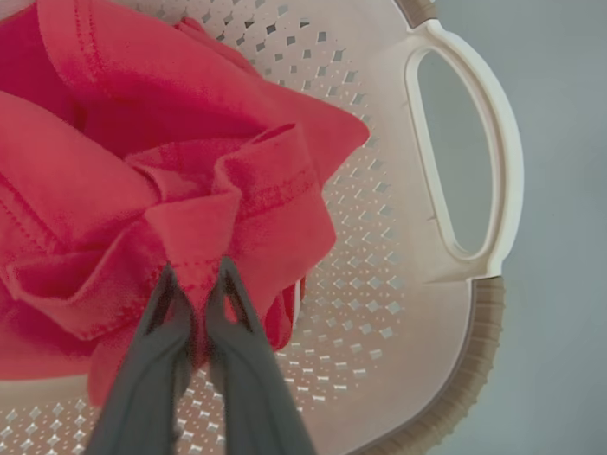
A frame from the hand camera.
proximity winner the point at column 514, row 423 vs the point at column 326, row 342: The point at column 326, row 342
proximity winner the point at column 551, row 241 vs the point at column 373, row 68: The point at column 373, row 68
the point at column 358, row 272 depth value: 25.7 cm
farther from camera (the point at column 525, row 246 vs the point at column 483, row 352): The point at column 525, row 246
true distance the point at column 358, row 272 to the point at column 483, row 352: 7.7 cm
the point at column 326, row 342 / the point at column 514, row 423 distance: 29.9 cm
